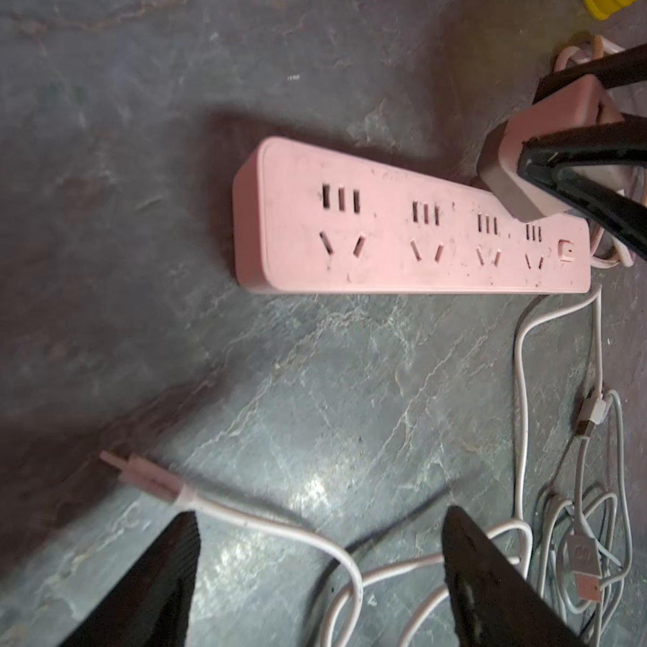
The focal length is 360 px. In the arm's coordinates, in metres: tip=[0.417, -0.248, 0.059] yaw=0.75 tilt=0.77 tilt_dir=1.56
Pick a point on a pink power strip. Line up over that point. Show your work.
Pink power strip: pixel (343, 223)
Spot straight below the gripper: (252, 475)
Offset right in the picture ≈ 0.019 m
Offset up in the picture ≈ 0.082 m
Picture right, in the arm's axes = (cos(yaw), sin(yaw)) = (cos(0.75), sin(0.75)) = (0.732, 0.682)
Picture up, in the arm's axes = (-sin(yaw), cos(yaw)) = (-0.682, 0.732)
Move = offset right · picture right + offset up · picture up = 0.019 · (0.732, 0.682) + 0.082 · (-0.682, 0.732) = (-0.042, 0.073) m
New position = tip + move = (0.417, -0.248) + (-0.042, 0.073) = (0.375, -0.175) m
Length of the move = √((-0.042)² + 0.073²) = 0.084 m
Lined up before the move (within 0.02 m)? 0.084 ≥ 0.02, so no
